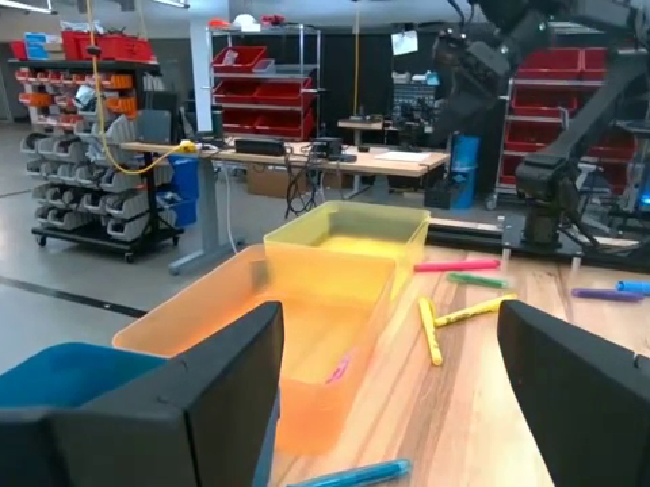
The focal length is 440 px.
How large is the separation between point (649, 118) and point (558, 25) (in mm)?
3777

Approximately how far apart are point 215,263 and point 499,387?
9.260 ft

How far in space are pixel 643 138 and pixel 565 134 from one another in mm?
3674

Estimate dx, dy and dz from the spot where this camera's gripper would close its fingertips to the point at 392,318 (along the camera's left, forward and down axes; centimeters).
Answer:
(-6.1, 40.3, 6.8)

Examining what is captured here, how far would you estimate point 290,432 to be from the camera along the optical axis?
0.313 meters

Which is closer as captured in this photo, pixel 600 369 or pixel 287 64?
pixel 600 369

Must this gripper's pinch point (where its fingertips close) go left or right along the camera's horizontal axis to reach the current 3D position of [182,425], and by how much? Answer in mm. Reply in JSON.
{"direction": "left", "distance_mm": 36}

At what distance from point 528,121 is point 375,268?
431.3 centimetres

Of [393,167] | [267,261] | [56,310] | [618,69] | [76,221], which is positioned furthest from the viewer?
[76,221]

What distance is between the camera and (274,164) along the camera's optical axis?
2253 millimetres

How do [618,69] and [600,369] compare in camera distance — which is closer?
[600,369]

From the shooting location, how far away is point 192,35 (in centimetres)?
515.1

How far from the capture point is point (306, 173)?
2546 millimetres

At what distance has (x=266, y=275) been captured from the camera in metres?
0.578

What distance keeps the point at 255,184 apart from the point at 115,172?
185.1cm

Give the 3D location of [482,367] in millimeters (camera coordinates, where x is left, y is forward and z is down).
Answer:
(-154, 418, 121)

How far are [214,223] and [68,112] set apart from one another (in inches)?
45.69

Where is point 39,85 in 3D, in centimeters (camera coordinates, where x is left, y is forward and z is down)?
(184.7, 297.0, -102.5)

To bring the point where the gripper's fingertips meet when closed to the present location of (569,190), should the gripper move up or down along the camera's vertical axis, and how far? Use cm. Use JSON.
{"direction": "up", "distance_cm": 10.4}

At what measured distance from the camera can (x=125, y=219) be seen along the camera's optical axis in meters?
3.073

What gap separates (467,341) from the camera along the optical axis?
464 mm

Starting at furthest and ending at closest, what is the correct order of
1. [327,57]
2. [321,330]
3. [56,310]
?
[327,57], [56,310], [321,330]

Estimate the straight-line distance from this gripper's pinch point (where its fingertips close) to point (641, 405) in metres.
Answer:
0.057

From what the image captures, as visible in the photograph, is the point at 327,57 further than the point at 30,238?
Yes

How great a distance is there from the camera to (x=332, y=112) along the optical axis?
517.9cm

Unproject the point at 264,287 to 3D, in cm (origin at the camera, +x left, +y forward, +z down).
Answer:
(7.8, 57.9, 5.7)

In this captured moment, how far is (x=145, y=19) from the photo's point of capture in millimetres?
4731
